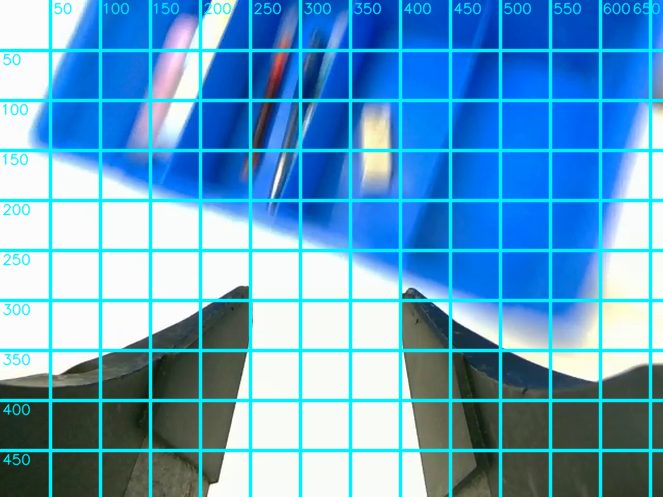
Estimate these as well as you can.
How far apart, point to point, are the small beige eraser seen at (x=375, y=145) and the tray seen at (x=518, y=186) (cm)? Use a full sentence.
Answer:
Between the small beige eraser seen at (x=375, y=145) and the tray seen at (x=518, y=186), the distance is 10.7 centimeters.
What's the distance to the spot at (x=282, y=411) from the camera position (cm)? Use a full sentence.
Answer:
The spot at (x=282, y=411) is at a depth of 29.6 centimeters.
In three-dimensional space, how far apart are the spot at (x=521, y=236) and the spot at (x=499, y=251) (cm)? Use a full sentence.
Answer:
The straight-line distance between the spot at (x=521, y=236) and the spot at (x=499, y=251) is 1.8 centimeters.
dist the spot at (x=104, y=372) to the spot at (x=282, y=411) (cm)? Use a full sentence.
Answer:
The 3D distance between the spot at (x=104, y=372) and the spot at (x=282, y=411) comes to 24.5 centimeters.
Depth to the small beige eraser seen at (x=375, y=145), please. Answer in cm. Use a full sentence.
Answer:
The image puts the small beige eraser seen at (x=375, y=145) at a depth of 29.7 centimeters.
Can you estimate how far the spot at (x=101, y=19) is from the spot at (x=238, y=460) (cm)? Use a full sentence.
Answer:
The spot at (x=238, y=460) and the spot at (x=101, y=19) sit about 32.6 centimeters from each other.
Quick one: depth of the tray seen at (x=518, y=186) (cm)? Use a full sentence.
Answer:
The distance between the lens and the tray seen at (x=518, y=186) is 28.9 centimeters.
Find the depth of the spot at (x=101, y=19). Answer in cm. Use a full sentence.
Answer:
The spot at (x=101, y=19) is at a depth of 27.5 centimeters.
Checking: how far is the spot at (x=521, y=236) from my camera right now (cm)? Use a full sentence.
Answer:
By my estimate, the spot at (x=521, y=236) is 28.5 centimeters from the camera.
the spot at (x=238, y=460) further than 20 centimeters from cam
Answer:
Yes.
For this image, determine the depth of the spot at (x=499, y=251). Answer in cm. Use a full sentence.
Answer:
The scene depth at the spot at (x=499, y=251) is 28.6 centimeters.
